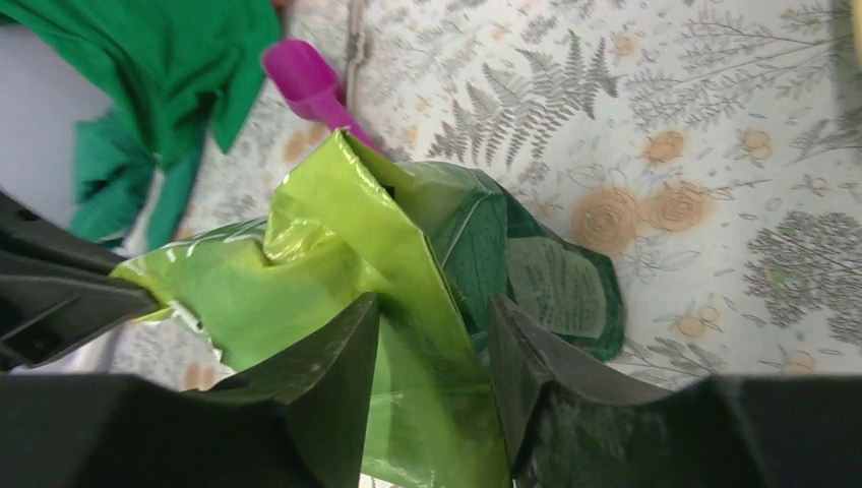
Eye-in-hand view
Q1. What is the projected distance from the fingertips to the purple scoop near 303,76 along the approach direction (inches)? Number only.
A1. 13.8

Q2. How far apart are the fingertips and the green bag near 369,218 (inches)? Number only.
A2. 1.9

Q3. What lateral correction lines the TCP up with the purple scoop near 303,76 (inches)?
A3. 5.4 to the left

